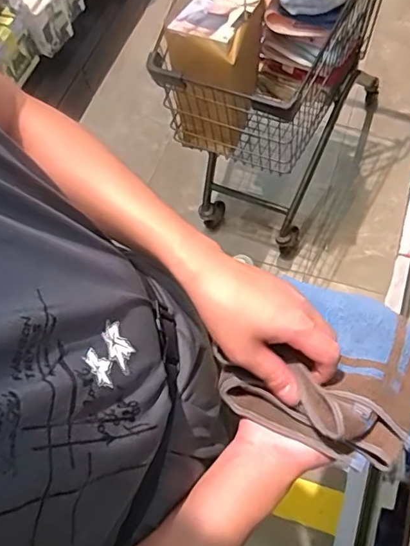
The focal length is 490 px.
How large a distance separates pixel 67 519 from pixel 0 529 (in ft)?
0.150

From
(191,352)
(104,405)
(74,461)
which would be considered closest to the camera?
(74,461)

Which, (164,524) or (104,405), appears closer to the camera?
(104,405)

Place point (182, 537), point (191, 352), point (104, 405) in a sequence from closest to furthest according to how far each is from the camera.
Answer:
1. point (104, 405)
2. point (182, 537)
3. point (191, 352)

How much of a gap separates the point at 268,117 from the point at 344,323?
0.587 m

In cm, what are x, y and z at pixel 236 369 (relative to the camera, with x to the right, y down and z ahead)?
(3.3, 8.3, 44.1)

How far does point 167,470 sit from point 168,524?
3.9 centimetres

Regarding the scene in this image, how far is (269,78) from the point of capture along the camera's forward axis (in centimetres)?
123.2

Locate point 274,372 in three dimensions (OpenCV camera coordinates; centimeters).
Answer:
(6.1, 8.0, 40.5)

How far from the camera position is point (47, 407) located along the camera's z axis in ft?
0.917

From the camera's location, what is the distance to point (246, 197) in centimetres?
143.9

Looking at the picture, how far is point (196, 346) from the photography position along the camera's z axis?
463 millimetres

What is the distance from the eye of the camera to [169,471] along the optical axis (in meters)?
0.408

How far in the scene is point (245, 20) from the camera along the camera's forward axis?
3.162 feet

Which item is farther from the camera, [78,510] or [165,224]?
[165,224]

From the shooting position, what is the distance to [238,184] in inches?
66.16

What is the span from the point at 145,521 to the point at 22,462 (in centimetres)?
17.3

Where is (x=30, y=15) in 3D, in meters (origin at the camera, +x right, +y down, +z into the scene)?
(-0.506, -0.780, 1.504)

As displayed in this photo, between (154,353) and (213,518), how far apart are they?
0.139 m

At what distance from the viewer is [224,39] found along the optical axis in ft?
3.130

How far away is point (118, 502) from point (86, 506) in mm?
36

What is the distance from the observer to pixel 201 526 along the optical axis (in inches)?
15.72

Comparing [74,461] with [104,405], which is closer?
[74,461]
